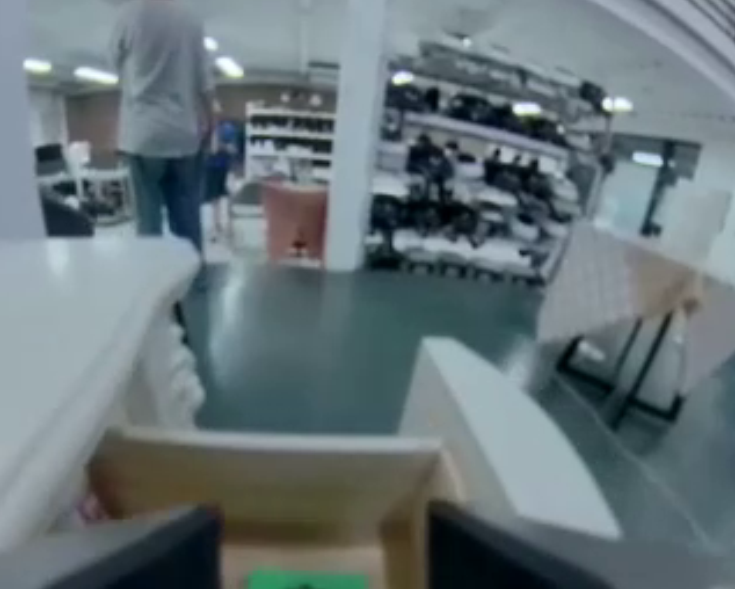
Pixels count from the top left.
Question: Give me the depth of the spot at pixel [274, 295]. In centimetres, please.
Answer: About 199.2cm from the camera.

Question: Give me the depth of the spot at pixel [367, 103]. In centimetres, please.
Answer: About 212.9cm from the camera.

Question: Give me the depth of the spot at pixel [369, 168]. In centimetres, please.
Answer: About 230.3cm from the camera.

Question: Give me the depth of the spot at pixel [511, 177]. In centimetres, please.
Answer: About 260.7cm from the camera.

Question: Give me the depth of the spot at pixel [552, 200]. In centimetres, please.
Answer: About 272.0cm from the camera.

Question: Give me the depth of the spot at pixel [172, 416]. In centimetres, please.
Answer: About 25.9cm from the camera.

